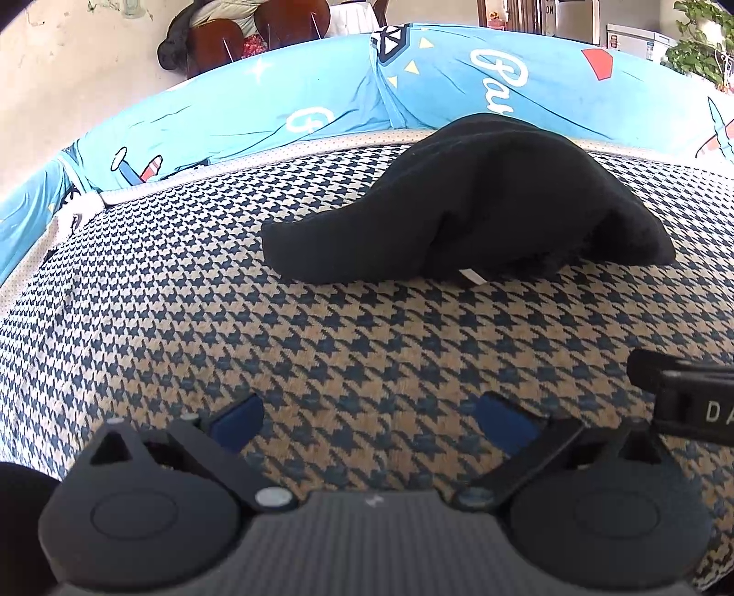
The range from the camera to pixel 535,471 is 6.2 cm.
As far as I can tell, pixel 253,132 is 46.6 cm from the camera.
Pixel 124,207 lies at roughly 47.8 cm from the camera.
The direct distance between pixel 253,132 and pixel 535,471 works out to 56.8 cm.
The z-distance from the camera to pixel 496,198 is 18.4 cm.
Of pixel 597,419 and pixel 261,192, the shallower in depth is pixel 597,419.
Relative to the camera, pixel 466,39 sits at a depth of 35.9 cm.
